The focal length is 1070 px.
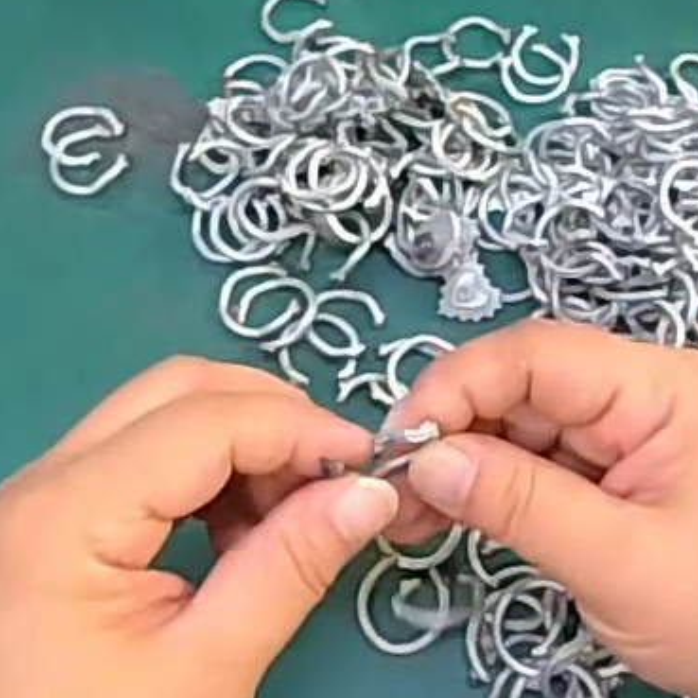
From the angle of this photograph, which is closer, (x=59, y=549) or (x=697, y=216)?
(x=59, y=549)

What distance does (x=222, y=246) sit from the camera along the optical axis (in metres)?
0.362

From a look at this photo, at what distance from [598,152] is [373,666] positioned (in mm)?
177

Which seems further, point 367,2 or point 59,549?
point 367,2

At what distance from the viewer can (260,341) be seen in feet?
1.150

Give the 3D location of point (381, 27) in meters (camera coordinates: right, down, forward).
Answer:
(0.012, -0.122, 0.397)

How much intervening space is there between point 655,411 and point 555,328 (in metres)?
0.029

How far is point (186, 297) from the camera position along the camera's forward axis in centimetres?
35.9

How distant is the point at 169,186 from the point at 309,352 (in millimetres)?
81

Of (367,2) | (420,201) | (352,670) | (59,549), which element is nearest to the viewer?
(59,549)

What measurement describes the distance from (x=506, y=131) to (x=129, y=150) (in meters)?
0.132

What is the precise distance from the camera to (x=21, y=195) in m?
0.377

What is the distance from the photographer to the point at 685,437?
0.237 m

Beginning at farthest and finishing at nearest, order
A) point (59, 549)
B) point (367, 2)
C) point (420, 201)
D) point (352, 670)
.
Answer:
point (367, 2) → point (420, 201) → point (352, 670) → point (59, 549)

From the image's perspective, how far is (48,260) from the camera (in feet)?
1.203

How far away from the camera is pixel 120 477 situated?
0.754 ft

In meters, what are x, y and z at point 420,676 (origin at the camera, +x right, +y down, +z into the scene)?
(0.021, 0.088, 0.312)

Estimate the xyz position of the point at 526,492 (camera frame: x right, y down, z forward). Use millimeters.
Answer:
(40, 32, 245)

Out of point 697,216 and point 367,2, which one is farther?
point 367,2

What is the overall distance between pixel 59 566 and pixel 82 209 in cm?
17.8

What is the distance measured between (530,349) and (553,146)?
0.144m

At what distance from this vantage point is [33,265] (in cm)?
36.6

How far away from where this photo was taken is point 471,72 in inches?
15.28
